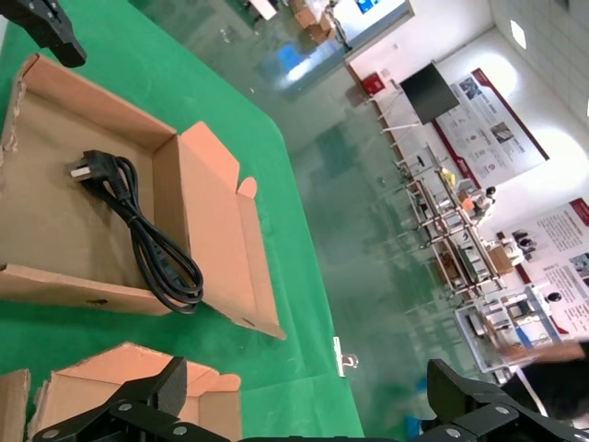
Tell me which of the point at (225, 168) and the point at (561, 16) sits nearer to the lens.
The point at (225, 168)

How far away from the viewer does the point at (500, 326) sit?
About 4.5 meters

How far is the point at (418, 43) from me, looking through this camera?
About 6.1 meters

Can you tell if the point at (234, 34) is more than 8 meters away from the camera?
No

need distance the point at (418, 43) to the point at (561, 16)
About 2.0 meters

How far is the point at (545, 71) from me, looking through this camera?
About 5.5 meters

